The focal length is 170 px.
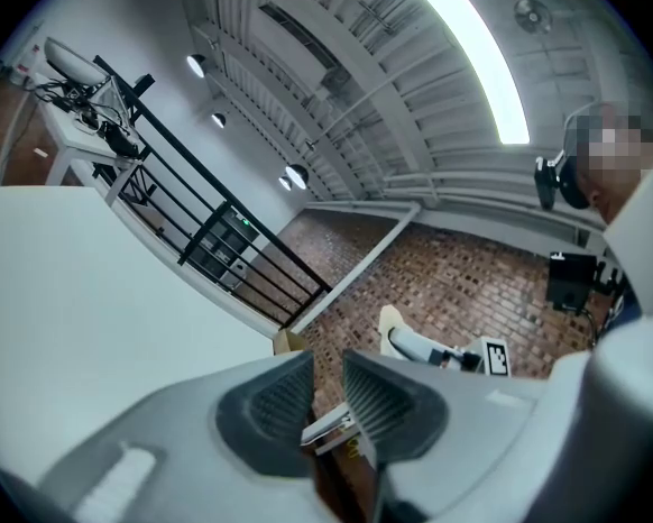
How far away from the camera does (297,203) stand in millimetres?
5526

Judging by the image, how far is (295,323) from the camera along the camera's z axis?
75.14 inches

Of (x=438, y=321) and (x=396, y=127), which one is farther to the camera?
(x=396, y=127)

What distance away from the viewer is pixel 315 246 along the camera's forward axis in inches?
128.09

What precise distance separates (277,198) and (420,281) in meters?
5.02

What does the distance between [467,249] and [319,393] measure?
1852mm

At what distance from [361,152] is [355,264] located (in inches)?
71.86

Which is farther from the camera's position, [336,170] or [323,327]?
[336,170]

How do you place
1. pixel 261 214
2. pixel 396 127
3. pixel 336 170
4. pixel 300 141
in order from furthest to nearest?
pixel 261 214, pixel 300 141, pixel 336 170, pixel 396 127

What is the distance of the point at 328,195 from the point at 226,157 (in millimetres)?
3312

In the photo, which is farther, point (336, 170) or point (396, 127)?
point (336, 170)

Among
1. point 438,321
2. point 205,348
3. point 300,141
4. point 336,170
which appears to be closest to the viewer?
point 205,348

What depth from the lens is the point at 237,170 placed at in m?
4.41

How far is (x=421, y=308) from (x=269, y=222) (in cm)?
519.8

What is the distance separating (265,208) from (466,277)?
541.7 cm

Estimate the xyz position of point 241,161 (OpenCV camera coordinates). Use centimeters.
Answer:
(-252.2, -307.0, 435.8)

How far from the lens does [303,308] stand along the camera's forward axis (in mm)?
1896

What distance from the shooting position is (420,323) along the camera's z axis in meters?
1.19

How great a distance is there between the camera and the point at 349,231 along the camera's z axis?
9.328ft

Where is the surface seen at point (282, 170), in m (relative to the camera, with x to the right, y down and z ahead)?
(-1.374, -2.909, 4.889)

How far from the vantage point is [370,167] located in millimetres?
2594

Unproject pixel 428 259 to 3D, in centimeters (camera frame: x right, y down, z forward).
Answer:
(99.0, -2.2, 152.2)

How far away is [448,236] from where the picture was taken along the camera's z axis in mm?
1525
